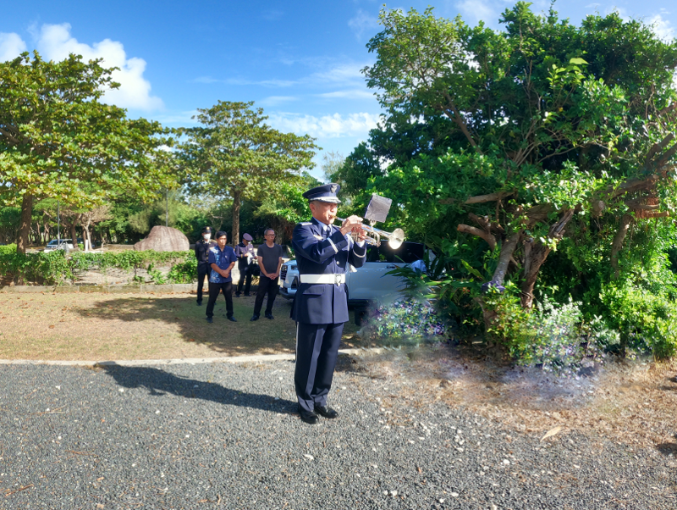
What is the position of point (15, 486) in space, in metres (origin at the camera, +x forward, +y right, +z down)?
(3.02, -2.11, 1.52)

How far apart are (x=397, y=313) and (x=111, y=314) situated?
6.36 m

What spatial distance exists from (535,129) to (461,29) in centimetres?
174

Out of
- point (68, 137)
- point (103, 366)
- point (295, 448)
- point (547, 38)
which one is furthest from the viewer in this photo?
point (68, 137)

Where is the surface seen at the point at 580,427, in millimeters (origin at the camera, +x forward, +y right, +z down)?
(4051, 2125, 1515)

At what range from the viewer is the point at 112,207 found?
152 feet

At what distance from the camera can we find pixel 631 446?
371 centimetres

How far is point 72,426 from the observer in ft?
12.8

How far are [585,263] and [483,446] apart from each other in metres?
3.96

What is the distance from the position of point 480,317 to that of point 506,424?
232 cm

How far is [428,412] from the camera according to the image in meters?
4.33

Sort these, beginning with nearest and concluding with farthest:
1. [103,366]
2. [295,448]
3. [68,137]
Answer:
[295,448], [103,366], [68,137]

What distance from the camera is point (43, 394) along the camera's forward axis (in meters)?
4.59

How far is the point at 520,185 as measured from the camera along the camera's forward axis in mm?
5652

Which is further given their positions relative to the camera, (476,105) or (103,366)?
(476,105)

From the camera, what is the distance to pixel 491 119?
272 inches

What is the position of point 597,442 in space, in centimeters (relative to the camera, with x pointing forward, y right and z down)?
(377, 211, 153)

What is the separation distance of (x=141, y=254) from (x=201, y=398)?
1022 cm

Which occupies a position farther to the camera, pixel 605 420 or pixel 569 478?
pixel 605 420

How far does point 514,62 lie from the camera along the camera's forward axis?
637 cm

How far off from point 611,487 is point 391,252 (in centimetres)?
659

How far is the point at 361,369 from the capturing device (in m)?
5.57

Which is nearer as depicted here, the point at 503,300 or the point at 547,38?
the point at 503,300
